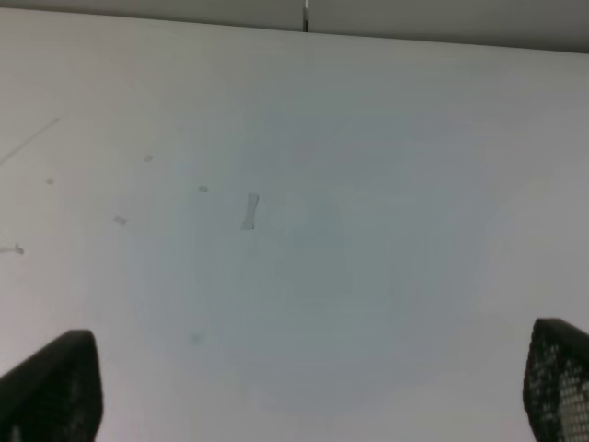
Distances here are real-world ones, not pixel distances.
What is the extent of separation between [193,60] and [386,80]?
21.8 centimetres

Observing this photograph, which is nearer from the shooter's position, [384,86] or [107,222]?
[107,222]

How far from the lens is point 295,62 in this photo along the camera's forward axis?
632 mm

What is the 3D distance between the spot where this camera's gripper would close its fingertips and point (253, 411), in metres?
0.27

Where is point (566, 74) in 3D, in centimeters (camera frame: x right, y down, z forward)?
(30.5, -16.7, 62.2)

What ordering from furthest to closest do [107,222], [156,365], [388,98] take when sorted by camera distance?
[388,98]
[107,222]
[156,365]

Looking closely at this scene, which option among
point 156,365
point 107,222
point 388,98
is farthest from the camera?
point 388,98

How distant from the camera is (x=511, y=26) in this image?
0.64m

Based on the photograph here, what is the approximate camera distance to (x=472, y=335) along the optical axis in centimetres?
41.1

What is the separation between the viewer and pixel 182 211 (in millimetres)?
486

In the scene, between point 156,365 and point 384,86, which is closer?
point 156,365

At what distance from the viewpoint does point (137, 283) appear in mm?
438

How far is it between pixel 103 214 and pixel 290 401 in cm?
23.1

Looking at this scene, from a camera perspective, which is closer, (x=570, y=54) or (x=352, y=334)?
(x=352, y=334)

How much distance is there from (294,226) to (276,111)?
15.6 cm

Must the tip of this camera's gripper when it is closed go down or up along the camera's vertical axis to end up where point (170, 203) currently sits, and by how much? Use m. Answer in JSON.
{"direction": "up", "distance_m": 0.049}

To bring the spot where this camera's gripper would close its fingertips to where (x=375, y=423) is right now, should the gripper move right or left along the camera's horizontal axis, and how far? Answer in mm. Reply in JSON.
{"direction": "right", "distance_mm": 50}

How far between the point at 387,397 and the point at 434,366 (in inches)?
1.66

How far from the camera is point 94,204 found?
0.49 m

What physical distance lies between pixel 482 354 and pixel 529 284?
0.08 metres

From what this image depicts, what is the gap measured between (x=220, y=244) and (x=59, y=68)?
312 millimetres

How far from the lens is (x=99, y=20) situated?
0.68 m

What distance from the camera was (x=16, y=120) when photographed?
1.835 feet

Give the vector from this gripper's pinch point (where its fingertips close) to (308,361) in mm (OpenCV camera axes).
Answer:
(7, 67, 277)

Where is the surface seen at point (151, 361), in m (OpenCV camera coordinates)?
(-0.100, 0.097, 0.397)

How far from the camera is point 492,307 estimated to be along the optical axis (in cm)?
42.8

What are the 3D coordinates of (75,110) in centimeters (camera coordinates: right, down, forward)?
(-22.1, -11.5, 57.0)
